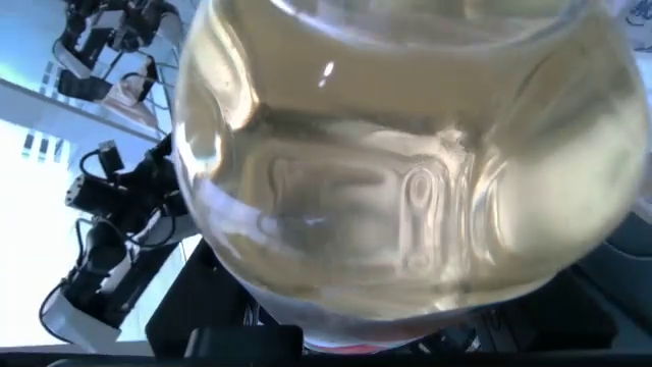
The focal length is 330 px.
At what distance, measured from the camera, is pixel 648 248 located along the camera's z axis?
2.581 ft

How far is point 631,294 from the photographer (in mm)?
785

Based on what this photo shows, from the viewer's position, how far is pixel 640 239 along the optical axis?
0.801 metres

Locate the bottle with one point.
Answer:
[408,173]

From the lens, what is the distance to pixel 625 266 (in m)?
0.806
